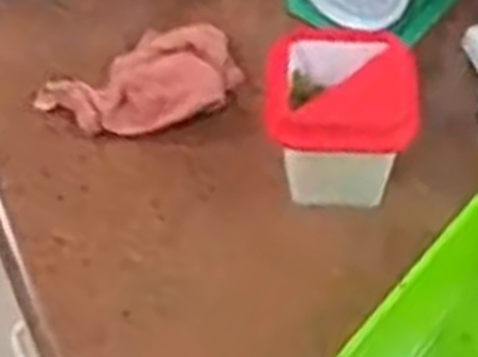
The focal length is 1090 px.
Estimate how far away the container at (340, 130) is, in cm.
87.1
